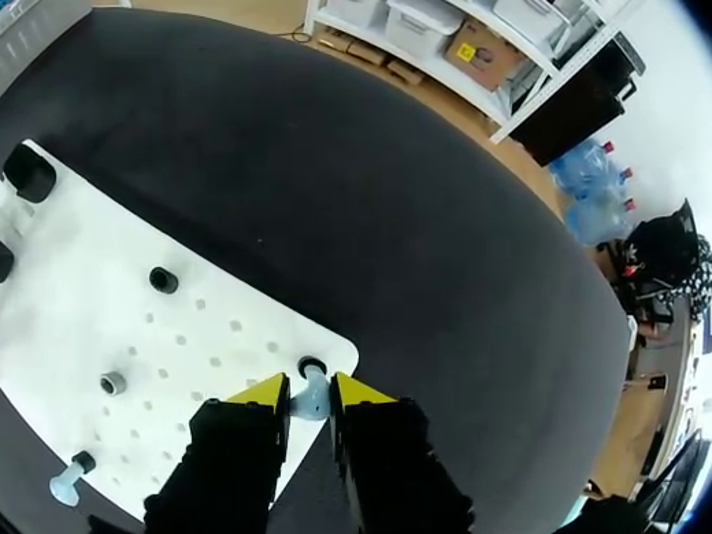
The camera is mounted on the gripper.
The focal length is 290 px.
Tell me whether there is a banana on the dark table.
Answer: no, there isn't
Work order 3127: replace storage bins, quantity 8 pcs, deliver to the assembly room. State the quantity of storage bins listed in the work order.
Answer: 8 pcs
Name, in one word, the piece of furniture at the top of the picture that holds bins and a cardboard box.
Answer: shelf
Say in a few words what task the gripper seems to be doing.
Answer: placing or removing a small pale-blue part on a white board
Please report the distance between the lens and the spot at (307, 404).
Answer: Roughly 0.09 m.
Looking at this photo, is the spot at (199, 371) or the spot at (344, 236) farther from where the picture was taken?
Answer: The spot at (344, 236).
